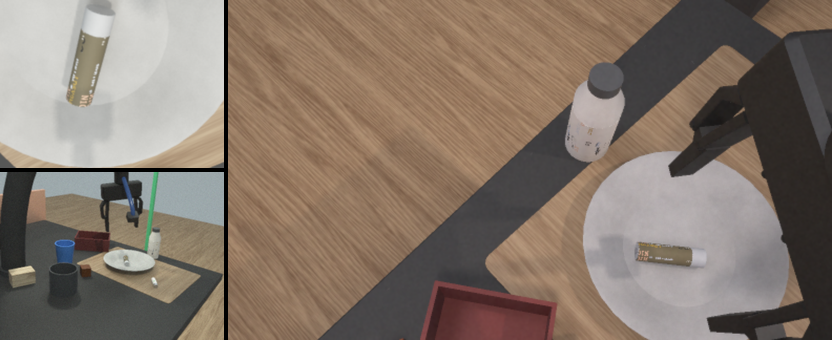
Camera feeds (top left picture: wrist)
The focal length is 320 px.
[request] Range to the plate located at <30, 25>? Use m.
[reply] 0.207 m
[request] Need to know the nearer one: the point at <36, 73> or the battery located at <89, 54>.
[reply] the battery located at <89, 54>
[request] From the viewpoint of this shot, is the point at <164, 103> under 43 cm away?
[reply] yes
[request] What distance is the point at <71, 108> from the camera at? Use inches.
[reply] 9.2 in
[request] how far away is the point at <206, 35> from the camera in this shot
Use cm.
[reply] 19.2 cm
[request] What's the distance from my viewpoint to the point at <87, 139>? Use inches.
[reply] 9.2 in
